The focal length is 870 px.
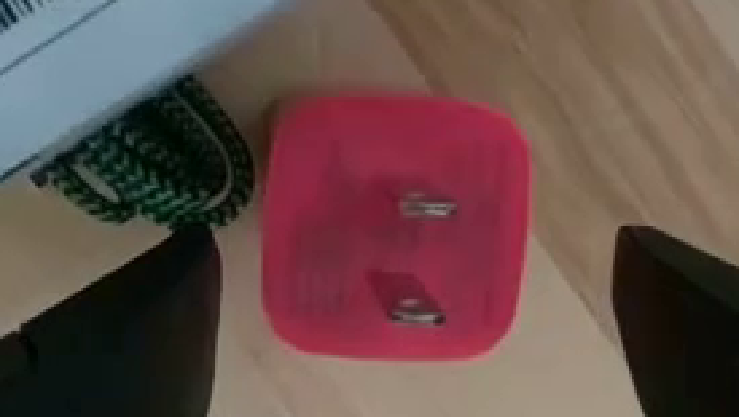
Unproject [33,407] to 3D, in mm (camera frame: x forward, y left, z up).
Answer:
(64, 24, -14)

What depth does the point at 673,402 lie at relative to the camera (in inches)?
3.70

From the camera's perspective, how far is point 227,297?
0.147m

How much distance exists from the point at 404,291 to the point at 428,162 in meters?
0.017

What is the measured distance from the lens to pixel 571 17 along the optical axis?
147 mm

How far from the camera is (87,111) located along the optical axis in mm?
77

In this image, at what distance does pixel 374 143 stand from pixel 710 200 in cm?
7.8

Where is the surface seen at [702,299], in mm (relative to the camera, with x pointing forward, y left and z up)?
(86, -32, -9)

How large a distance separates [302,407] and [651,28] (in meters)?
0.088

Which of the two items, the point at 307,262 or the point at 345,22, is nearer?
the point at 307,262

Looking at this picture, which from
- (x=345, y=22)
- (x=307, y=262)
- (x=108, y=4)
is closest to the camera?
(x=108, y=4)

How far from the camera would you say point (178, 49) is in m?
0.076

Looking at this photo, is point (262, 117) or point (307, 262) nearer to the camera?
point (307, 262)

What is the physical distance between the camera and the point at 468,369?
155mm

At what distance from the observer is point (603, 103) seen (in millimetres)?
150

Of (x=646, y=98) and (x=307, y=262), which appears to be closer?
(x=307, y=262)

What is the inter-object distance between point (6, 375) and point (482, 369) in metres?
0.100

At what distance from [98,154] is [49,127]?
0.049m

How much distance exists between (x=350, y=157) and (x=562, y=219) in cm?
5.9

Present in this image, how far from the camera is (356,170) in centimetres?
10.7

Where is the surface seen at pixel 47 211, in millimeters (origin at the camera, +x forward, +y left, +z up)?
(140, 52, 0)

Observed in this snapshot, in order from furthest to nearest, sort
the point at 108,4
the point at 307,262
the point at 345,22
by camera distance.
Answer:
1. the point at 345,22
2. the point at 307,262
3. the point at 108,4

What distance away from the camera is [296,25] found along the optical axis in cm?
14.0
